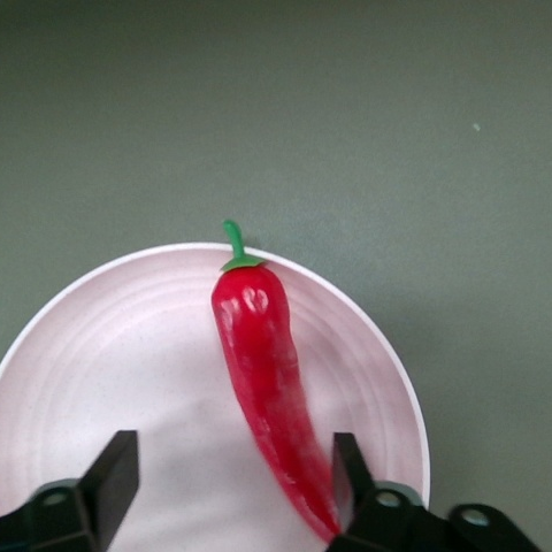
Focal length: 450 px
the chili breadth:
3.0 cm.
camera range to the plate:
21.4 cm.
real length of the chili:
13.9 cm.
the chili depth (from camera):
18.9 cm.
